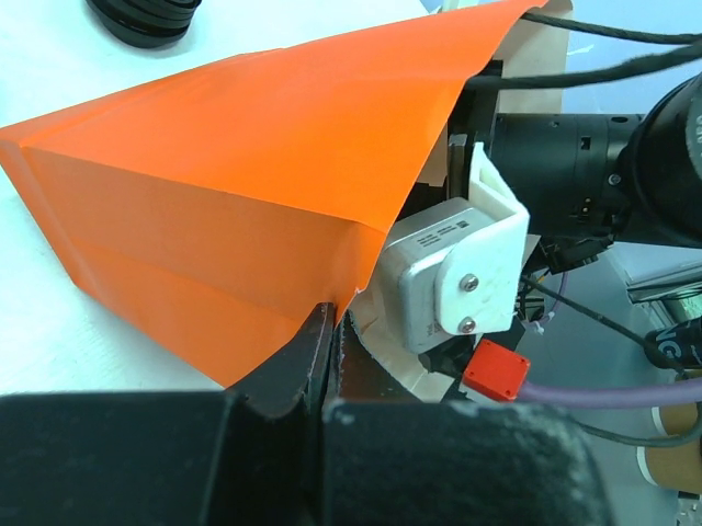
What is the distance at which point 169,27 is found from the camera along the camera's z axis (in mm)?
378

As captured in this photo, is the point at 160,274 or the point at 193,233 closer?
the point at 193,233

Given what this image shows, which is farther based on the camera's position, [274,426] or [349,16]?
[349,16]

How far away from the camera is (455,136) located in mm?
164

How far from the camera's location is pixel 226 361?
202mm

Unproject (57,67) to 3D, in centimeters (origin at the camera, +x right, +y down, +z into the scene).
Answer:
(-23.9, -16.5, 34.9)

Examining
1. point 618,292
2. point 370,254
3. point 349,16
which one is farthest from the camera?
point 618,292

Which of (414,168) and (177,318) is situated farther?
(177,318)

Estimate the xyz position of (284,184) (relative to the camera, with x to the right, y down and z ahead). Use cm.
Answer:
(-2.0, -2.6, 13.5)

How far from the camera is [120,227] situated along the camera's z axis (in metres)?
0.205

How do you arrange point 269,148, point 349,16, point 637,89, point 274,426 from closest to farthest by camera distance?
point 274,426 < point 269,148 < point 349,16 < point 637,89

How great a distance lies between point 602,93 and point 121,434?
81.1 cm

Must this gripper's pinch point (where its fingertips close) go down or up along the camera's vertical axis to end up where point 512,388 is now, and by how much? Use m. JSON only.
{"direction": "down", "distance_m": 0.024}

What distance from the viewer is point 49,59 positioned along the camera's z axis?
1.142 ft

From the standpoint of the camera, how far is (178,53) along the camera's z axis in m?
0.417

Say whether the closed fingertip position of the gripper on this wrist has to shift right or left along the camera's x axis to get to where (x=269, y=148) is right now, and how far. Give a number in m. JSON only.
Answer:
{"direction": "left", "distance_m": 0.022}

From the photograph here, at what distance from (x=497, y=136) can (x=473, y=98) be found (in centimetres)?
3.1

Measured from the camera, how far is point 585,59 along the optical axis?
65.6 cm

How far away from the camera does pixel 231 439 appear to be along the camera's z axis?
3.8cm

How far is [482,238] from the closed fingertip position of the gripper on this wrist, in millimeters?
56

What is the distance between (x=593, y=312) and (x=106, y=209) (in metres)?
0.674

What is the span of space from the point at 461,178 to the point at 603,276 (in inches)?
27.17

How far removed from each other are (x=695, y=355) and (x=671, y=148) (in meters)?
0.687

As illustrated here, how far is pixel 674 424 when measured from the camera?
0.636 metres

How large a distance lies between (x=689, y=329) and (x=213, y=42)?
0.782 metres

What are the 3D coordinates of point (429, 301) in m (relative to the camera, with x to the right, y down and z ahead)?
(0.025, 0.011, 0.136)

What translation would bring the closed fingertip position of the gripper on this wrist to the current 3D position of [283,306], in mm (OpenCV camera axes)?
(-18, -3, 7)
